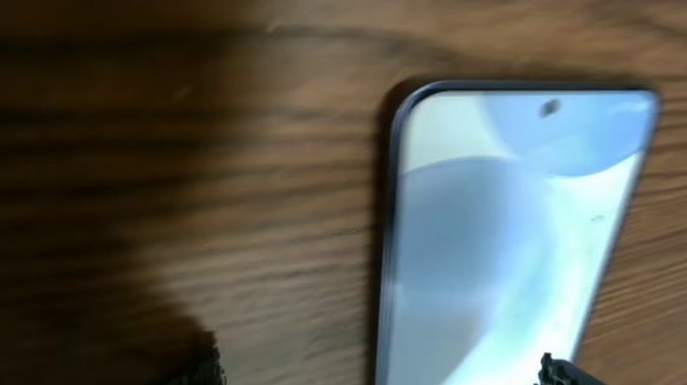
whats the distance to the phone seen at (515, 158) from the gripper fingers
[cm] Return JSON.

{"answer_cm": 6.0}

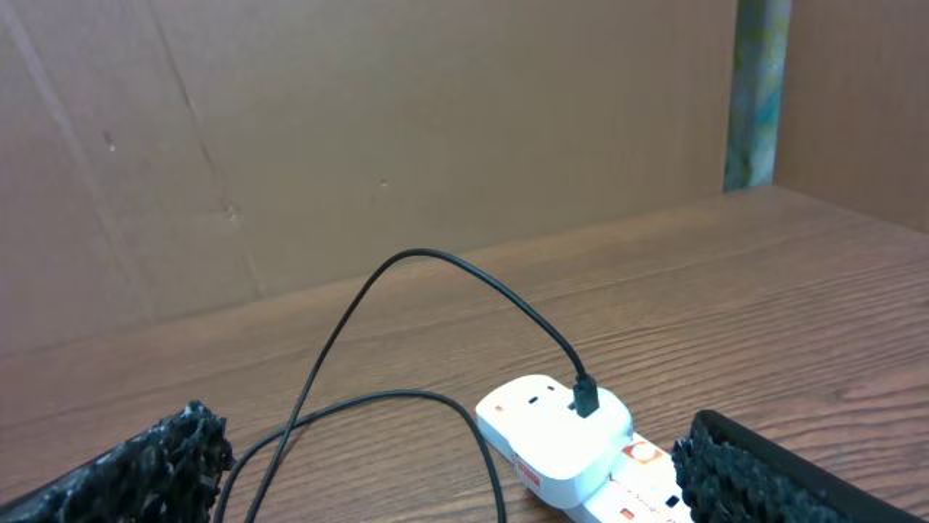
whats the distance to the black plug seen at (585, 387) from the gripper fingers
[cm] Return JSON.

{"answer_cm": 18.4}

